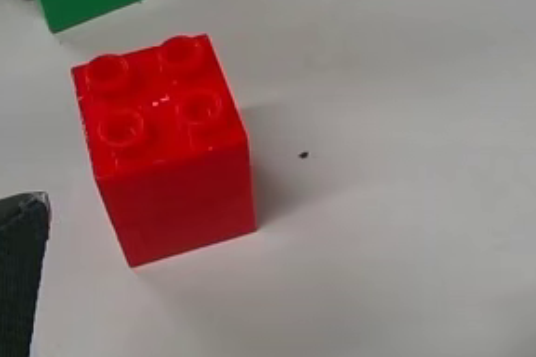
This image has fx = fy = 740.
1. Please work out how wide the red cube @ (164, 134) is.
3.0 centimetres
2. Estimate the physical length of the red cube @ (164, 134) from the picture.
4.5 centimetres
